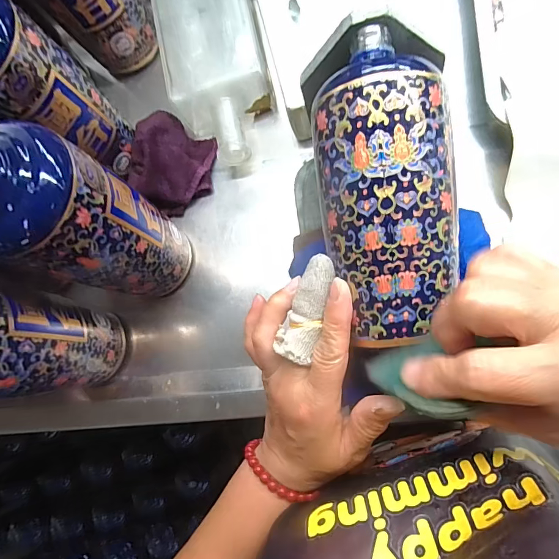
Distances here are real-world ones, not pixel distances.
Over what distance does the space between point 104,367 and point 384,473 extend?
25.3cm

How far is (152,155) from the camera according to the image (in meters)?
0.366

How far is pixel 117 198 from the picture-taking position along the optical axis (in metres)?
0.270

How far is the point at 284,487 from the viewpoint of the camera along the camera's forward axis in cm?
25.4

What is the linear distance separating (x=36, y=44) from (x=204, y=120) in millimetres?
153

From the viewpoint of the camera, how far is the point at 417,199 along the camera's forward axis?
0.676ft

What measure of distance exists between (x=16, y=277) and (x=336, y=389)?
0.288 m

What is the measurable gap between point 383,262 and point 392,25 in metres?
0.147

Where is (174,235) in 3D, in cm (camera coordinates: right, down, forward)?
(-8.8, -3.5, 34.1)

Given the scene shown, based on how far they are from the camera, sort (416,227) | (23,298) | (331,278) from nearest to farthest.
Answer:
(416,227), (331,278), (23,298)

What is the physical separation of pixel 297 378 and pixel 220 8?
1.114 ft

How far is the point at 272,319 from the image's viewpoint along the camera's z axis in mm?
246

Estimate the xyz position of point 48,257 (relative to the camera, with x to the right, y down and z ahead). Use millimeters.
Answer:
(-137, -11, 243)

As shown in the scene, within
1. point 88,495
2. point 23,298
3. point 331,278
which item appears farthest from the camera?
point 88,495

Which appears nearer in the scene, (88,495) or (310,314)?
(310,314)

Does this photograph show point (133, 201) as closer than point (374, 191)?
No

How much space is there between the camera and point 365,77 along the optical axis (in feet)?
0.687

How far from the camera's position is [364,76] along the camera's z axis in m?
0.210

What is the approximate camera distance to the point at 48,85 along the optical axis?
0.291 meters

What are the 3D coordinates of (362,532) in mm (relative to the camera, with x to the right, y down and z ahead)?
(45, 137, 190)

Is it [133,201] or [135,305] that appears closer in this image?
[133,201]

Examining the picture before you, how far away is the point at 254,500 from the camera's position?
0.261 metres

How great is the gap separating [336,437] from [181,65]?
13.54 inches
